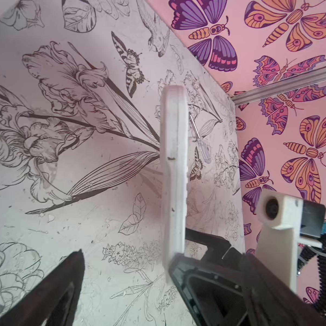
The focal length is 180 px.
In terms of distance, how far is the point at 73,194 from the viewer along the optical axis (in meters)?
0.217

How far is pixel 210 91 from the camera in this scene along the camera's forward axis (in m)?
0.583

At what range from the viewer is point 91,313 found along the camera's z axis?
0.222m

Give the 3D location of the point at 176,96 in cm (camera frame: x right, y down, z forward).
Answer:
(0.9, -4.4, 12.7)

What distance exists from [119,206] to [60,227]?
0.269 ft

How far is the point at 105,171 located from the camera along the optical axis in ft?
0.832

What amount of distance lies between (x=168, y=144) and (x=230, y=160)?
0.588 m

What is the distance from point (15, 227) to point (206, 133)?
0.467 meters

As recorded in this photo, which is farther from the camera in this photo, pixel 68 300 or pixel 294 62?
pixel 294 62

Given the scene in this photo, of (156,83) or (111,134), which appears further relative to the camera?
(156,83)

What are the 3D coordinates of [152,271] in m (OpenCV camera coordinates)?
(-0.018, 0.167, 0.306)

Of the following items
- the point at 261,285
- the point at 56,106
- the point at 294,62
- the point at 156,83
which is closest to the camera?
the point at 261,285

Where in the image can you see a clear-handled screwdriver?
(201, 141)

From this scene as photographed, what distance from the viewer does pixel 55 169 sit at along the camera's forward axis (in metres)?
0.204

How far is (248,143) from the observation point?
2.597 feet

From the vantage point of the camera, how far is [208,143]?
537 millimetres

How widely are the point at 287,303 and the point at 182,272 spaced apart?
0.085 meters

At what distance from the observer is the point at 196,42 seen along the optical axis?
517 millimetres
